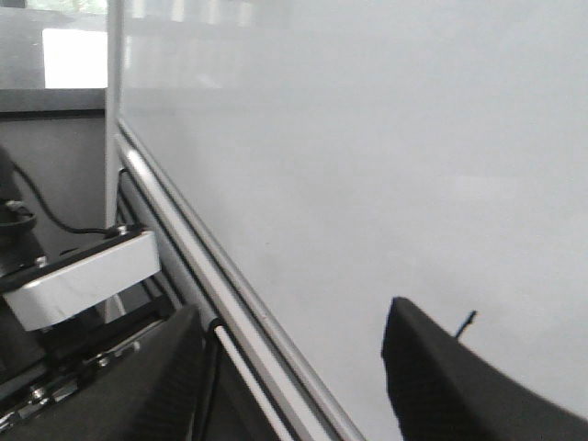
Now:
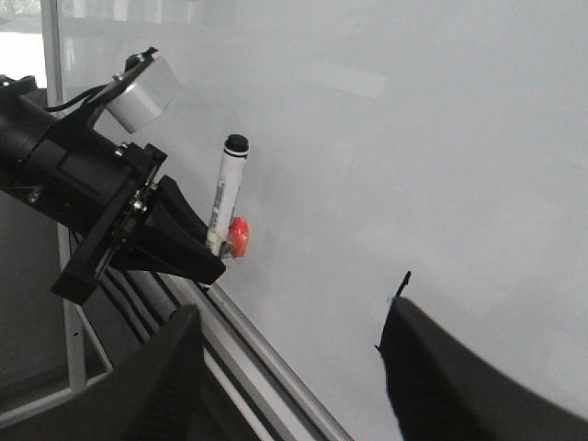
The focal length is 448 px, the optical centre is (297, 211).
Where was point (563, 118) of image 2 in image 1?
out of view
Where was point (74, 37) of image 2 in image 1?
[134, 35]
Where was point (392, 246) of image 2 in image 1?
[454, 278]
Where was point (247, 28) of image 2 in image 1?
[306, 32]
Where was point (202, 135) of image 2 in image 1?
[253, 141]
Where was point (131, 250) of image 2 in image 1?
moved
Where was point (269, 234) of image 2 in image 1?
[316, 249]
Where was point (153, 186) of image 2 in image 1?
moved
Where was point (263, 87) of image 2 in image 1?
[319, 95]
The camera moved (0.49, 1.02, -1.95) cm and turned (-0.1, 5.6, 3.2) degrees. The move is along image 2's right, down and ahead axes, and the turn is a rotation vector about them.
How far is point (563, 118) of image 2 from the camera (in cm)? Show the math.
Match in image 1: out of view, so can't triangulate
Depth ≈ 18.9 cm
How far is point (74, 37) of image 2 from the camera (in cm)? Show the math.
Match in image 1: (134, 35)
Lens distortion: small
Corrected for the turn = (134, 35) rotated by (0.1, -5.6, -3.2) degrees = (72, 38)
Disparity in x = 72 - 74 = -2 px, too small to triangulate
Depth ≈ 62.5 cm
